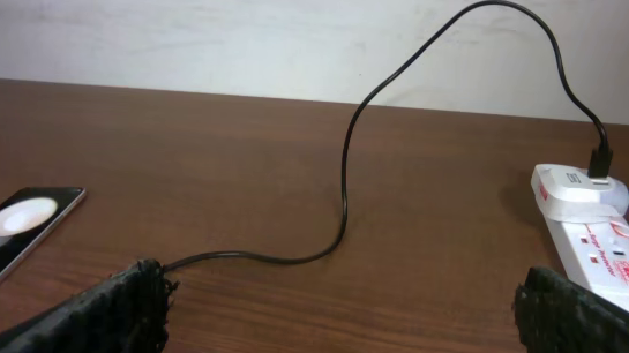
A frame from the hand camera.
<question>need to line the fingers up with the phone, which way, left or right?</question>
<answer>left</answer>
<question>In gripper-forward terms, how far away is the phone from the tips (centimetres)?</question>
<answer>~22.1cm</answer>
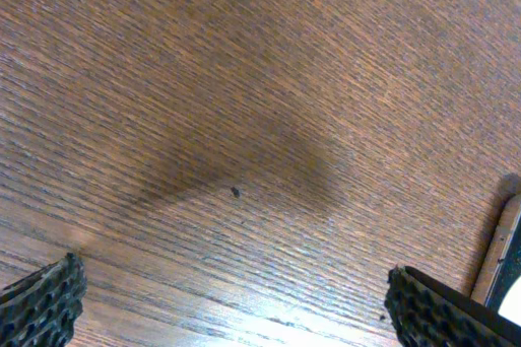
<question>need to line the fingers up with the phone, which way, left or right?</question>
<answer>right</answer>
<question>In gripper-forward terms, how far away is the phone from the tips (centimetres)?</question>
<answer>~2.7cm</answer>
